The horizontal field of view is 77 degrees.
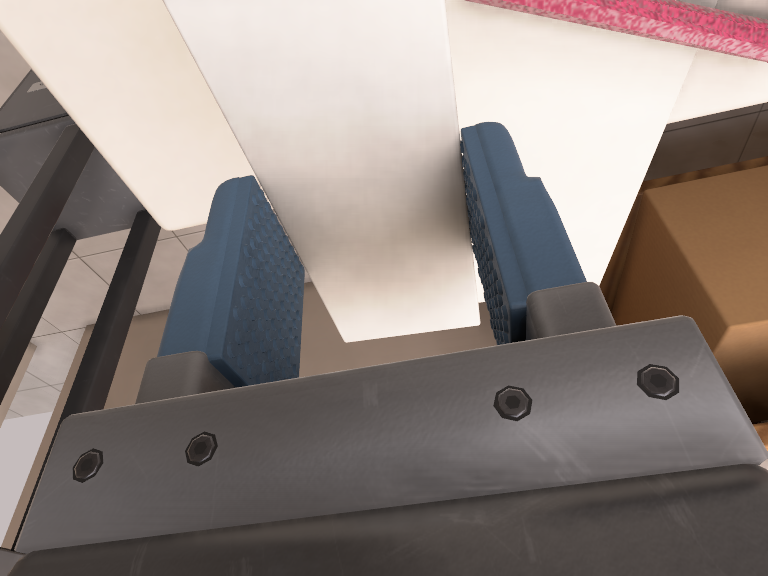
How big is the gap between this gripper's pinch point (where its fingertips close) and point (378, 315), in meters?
0.046

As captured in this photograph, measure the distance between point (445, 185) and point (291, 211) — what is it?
0.133 feet

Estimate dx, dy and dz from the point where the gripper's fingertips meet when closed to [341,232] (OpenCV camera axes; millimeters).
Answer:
(-8, 6, 3)

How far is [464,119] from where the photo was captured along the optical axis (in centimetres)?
26.9

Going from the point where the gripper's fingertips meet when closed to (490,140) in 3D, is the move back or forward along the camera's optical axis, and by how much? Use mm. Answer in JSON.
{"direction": "back", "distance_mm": 25}

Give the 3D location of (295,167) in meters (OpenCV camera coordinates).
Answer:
(-0.021, -0.029, 0.116)

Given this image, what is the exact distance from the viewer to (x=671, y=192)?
784 millimetres

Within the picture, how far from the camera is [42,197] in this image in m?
0.474

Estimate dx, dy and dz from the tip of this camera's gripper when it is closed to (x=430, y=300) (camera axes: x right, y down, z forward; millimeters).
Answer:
(18, 26, 28)

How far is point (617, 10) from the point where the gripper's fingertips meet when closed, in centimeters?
16.3

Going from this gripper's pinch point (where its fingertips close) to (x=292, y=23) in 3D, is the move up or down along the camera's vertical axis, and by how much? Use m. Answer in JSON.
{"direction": "up", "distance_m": 0.028}

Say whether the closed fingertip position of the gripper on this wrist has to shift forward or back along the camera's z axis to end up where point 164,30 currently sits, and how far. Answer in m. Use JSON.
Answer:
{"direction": "forward", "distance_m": 0.096}

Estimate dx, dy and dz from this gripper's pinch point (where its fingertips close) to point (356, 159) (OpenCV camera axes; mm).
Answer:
(-3, -9, -15)

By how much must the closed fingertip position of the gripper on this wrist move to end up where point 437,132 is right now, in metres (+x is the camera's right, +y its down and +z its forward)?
(0.015, -0.014, -0.021)

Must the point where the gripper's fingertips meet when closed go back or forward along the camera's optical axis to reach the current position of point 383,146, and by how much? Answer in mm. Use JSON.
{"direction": "back", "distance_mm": 18}

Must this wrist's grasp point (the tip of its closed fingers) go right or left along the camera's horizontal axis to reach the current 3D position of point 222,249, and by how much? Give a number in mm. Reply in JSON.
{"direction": "left", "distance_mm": 31}

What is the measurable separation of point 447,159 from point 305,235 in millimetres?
44

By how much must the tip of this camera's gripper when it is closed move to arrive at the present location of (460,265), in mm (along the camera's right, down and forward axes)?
(26, 15, 15)

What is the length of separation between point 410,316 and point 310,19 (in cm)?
9.9

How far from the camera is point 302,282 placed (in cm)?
14.2
